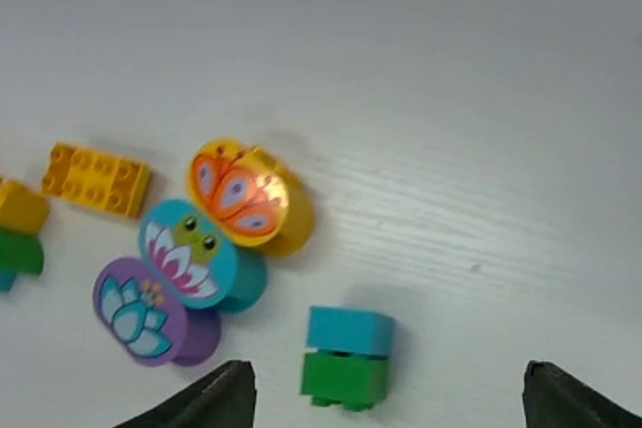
Q1. What is the length of the green brick at <354, 383> at its widest or tallest, whichever is longer in cm? Round it.
A1. 4

Q2. How wide is the green brick at <354, 383>, so I know how far to open the claw in cm? Round it.
A2. 2

Q3. At what distance from the camera does the green brick at <354, 383> appear in cm? Round it.
A3. 28

